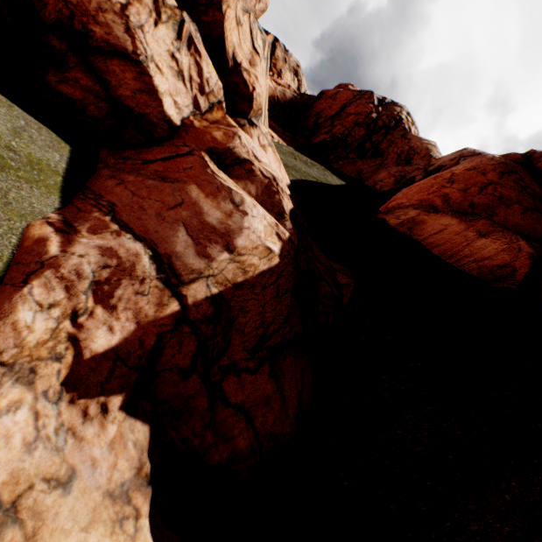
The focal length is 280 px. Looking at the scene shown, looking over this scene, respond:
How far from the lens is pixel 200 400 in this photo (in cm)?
571

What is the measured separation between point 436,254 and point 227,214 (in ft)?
38.3

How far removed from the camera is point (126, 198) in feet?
22.8

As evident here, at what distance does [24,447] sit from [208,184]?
6.24 meters

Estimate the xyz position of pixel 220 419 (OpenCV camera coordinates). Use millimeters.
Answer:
(-1049, 3065, 5792)

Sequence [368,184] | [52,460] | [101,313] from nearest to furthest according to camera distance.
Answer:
1. [52,460]
2. [101,313]
3. [368,184]

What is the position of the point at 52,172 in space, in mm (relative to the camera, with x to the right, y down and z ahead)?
(-5302, -2373, 6809)

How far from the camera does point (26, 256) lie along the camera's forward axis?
511 centimetres

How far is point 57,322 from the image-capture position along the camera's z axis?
458cm

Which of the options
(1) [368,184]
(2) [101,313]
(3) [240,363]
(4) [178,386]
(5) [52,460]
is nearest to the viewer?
(5) [52,460]

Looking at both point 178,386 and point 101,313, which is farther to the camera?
point 178,386

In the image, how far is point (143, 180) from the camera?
7.40 metres

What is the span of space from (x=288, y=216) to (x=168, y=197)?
3.60 meters

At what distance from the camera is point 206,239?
21.2 feet

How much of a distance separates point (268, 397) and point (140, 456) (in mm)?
2846

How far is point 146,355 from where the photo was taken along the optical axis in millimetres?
5310

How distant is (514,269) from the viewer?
41.2ft

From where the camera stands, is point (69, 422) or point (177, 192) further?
point (177, 192)

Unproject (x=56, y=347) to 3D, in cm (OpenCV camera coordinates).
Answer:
(-336, 119, 442)

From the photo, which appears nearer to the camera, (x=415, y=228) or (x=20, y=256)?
(x=20, y=256)

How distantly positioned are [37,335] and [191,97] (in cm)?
871

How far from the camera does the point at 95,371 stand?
15.2ft

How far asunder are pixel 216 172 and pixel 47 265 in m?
4.98
